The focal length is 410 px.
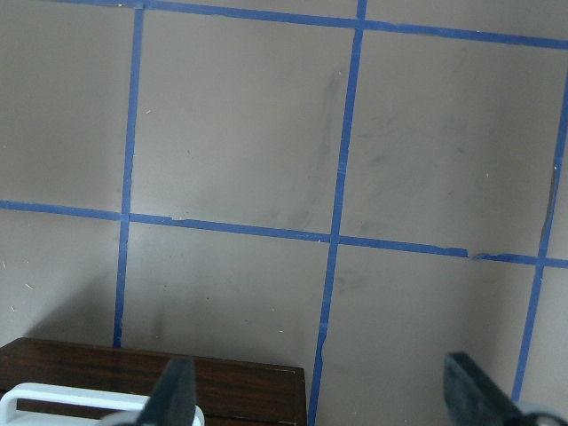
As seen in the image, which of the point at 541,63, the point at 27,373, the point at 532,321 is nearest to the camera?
the point at 27,373

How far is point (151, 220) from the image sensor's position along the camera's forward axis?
482 millimetres

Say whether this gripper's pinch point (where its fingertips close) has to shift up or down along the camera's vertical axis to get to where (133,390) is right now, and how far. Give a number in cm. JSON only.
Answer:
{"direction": "down", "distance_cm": 12.0}

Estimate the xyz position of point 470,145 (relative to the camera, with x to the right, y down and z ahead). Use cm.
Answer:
(20.5, -7.4, 46.3)

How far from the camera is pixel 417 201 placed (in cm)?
47.2

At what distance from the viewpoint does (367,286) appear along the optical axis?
483 millimetres

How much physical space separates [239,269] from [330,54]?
10.50 inches

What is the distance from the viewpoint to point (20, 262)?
49.1 cm

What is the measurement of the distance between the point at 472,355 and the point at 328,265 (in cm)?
20.4

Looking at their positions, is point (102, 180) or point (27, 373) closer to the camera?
point (27, 373)

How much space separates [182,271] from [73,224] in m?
0.140

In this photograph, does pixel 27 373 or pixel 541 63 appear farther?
pixel 541 63

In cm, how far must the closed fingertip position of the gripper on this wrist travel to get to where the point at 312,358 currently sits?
35.5

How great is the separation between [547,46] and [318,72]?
25.4 cm

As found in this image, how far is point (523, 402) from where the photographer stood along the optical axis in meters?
0.494

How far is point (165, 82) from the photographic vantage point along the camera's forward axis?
465mm

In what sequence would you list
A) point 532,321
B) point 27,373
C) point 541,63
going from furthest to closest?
point 532,321 → point 541,63 → point 27,373

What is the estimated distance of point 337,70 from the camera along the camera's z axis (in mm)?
459

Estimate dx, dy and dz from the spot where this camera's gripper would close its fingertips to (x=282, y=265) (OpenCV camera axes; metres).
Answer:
(-0.019, 0.005, 0.324)

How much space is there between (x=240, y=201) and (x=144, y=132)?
13.5 centimetres

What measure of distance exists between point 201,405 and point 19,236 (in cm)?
29.9

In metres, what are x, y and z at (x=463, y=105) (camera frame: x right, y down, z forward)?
(0.195, -0.118, 0.459)

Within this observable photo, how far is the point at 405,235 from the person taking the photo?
1.562 feet

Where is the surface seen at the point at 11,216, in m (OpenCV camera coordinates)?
(-0.330, 0.008, 0.485)

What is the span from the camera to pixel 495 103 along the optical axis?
1.502 ft

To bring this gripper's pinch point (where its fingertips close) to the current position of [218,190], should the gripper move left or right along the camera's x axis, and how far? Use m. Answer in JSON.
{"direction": "left", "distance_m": 0.093}
